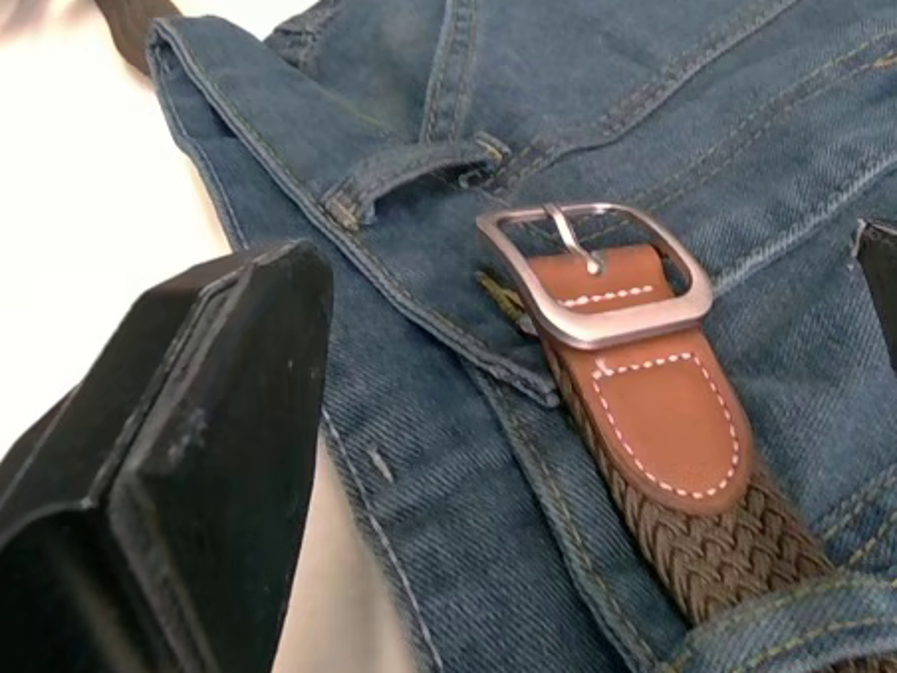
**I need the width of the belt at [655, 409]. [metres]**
0.029 meters

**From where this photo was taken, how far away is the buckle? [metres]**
0.146 meters

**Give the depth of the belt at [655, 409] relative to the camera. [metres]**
0.140 meters

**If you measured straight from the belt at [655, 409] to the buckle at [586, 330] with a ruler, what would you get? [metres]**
0.020 meters

